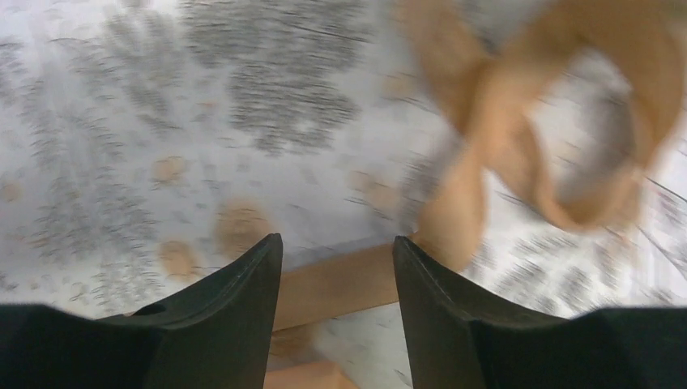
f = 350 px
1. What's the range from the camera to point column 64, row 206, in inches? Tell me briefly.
About 7.0 inches.
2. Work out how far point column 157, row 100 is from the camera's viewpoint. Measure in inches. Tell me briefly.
About 6.4 inches.
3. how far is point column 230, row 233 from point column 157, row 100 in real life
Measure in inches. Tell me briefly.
Just about 2.8 inches.
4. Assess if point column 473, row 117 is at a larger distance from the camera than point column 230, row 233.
Nope
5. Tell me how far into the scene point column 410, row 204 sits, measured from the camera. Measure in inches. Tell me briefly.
About 5.7 inches from the camera.
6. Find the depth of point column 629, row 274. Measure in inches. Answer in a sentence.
Point column 629, row 274 sits about 5.2 inches away.
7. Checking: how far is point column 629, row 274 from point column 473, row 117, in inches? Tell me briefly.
About 3.3 inches.
